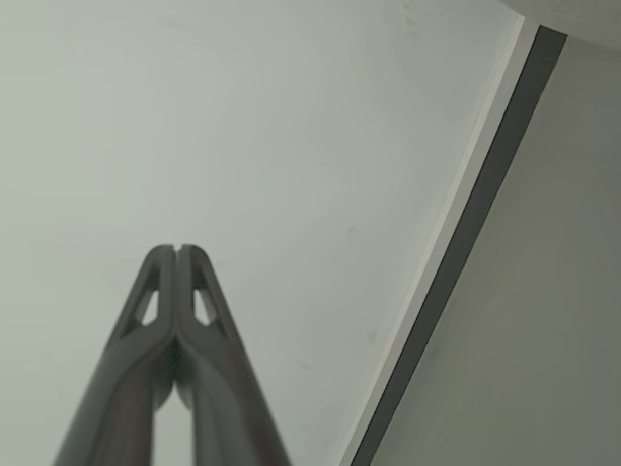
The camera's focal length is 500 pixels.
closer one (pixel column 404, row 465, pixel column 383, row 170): pixel column 383, row 170
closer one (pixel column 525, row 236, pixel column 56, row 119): pixel column 56, row 119
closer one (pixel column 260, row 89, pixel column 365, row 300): pixel column 260, row 89
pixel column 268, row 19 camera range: 0.57 meters
